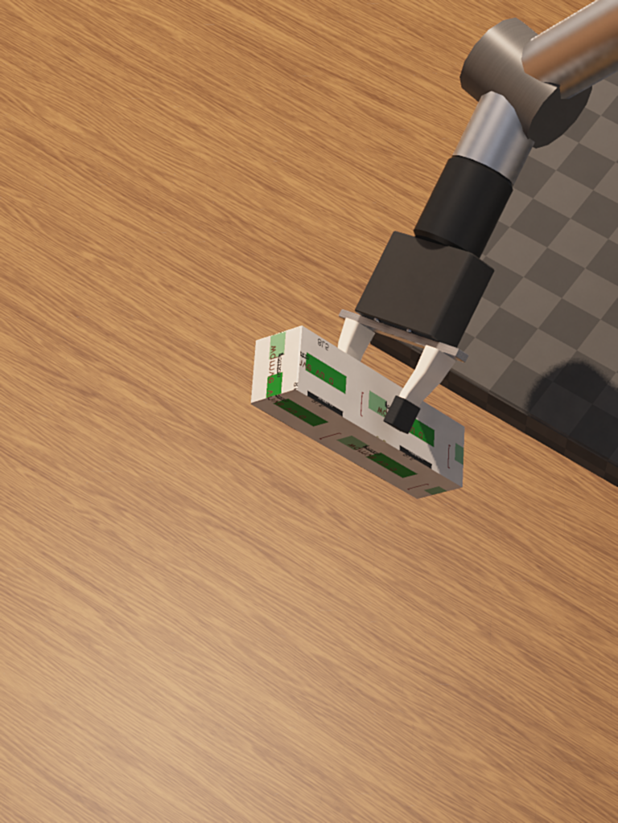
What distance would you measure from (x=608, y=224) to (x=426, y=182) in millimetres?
1039

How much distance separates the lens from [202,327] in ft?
8.75

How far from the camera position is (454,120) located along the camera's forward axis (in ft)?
9.32

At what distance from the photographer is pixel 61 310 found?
267.8 cm

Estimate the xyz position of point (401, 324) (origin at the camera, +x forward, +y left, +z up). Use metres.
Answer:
(1.503, -0.064, 0.060)

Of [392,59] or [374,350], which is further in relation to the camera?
[392,59]

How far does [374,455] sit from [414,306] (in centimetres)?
10.7

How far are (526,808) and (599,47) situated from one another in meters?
1.10

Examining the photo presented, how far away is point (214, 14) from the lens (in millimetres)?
2937

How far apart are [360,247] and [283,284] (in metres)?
0.11

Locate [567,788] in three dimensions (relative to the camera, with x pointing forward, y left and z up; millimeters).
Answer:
(2349, -278, -405)

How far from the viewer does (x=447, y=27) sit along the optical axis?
9.600ft

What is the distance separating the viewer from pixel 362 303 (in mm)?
1536

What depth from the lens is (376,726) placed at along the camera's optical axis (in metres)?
2.39

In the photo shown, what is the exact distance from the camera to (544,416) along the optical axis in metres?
1.66

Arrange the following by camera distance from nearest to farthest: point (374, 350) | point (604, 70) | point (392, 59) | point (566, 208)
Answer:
point (604, 70) < point (566, 208) < point (374, 350) < point (392, 59)

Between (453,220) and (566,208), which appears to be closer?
(453,220)

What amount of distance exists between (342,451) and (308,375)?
0.293 ft

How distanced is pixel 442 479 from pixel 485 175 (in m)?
0.22

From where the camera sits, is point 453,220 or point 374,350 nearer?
point 453,220

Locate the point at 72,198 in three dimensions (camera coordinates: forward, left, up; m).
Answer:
(2.771, 0.299, 0.270)

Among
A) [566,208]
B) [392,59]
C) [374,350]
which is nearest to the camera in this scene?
[566,208]

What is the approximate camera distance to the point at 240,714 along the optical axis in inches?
94.23
